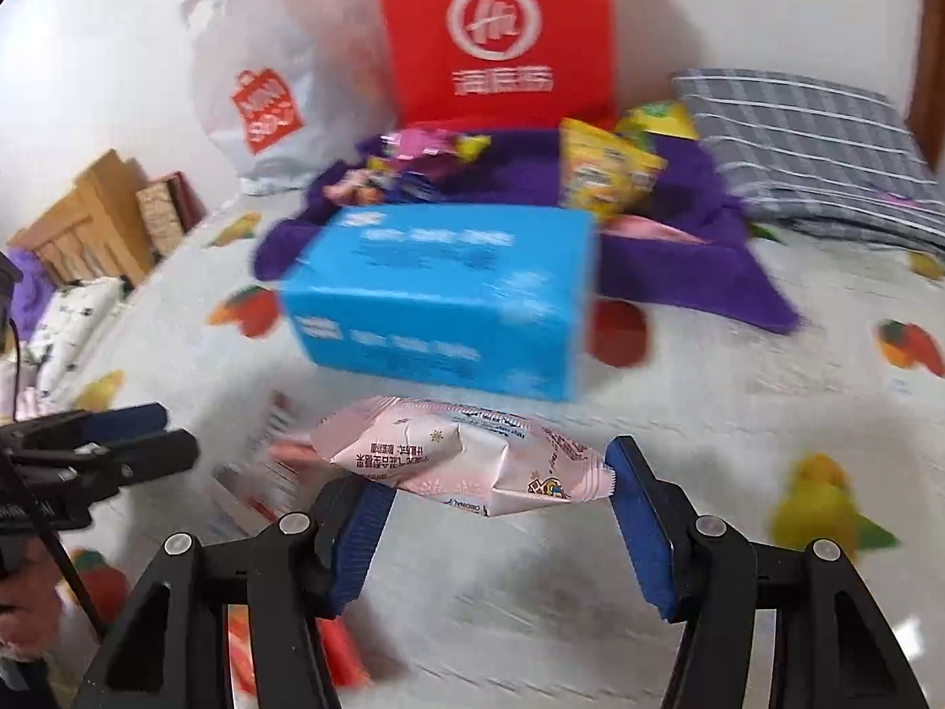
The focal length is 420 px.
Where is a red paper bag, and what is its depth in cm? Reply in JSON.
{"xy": [496, 9], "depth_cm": 30.5}
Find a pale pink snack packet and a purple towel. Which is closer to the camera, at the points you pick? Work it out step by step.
Pale pink snack packet: at (489, 463), depth: about 9.6 cm
Purple towel: at (719, 276), depth: about 21.8 cm
Comparison: 9.6 < 21.8
Closer to the camera: pale pink snack packet
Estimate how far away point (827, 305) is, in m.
0.23
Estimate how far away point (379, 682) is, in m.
0.11
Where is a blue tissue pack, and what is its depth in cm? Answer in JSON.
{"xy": [447, 294], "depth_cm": 17.5}
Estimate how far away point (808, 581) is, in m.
0.05
